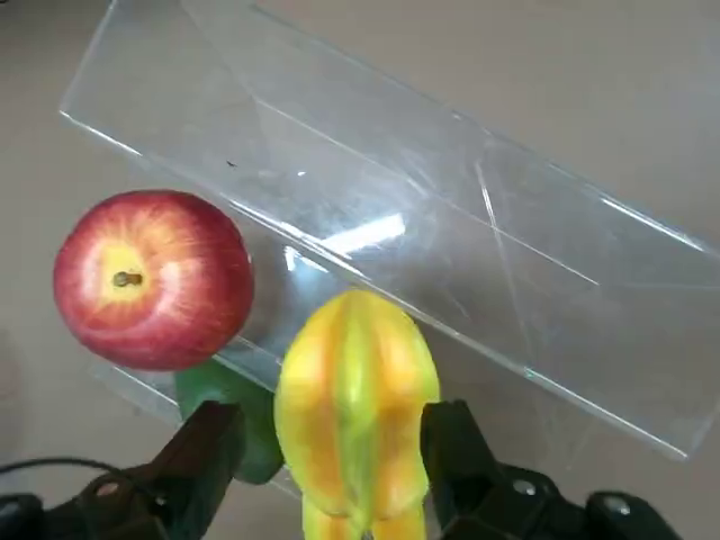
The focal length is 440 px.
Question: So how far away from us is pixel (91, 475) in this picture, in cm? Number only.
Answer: 34.1

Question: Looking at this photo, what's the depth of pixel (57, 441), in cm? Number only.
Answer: 34.0

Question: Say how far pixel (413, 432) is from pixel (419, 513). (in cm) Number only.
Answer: 10.6

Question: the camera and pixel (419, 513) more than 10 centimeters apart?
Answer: Yes.

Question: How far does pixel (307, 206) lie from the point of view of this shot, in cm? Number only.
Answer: 32.2

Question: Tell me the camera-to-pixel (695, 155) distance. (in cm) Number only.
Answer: 30.4

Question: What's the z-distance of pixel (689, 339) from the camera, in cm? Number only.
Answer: 30.9

